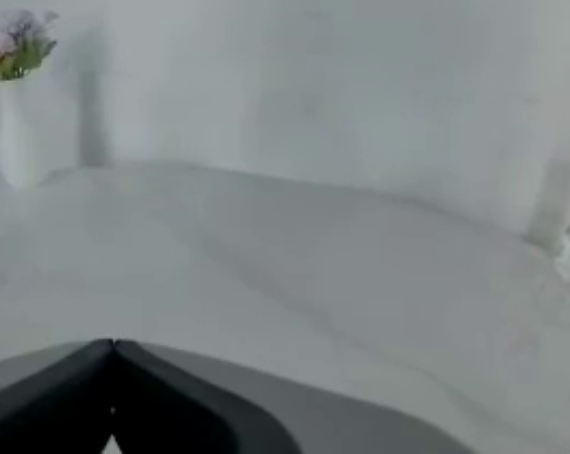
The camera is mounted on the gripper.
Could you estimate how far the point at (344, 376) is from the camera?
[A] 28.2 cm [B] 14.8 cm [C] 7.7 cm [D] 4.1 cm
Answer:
A
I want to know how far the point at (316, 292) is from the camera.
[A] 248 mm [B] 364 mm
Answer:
B
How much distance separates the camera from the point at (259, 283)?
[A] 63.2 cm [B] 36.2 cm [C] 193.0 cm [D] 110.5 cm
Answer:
B
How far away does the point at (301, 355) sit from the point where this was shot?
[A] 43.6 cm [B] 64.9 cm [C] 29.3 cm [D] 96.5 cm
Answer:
C
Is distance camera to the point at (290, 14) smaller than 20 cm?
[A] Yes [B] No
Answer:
B
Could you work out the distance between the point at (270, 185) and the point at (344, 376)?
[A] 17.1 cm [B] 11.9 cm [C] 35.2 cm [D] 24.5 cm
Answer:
C
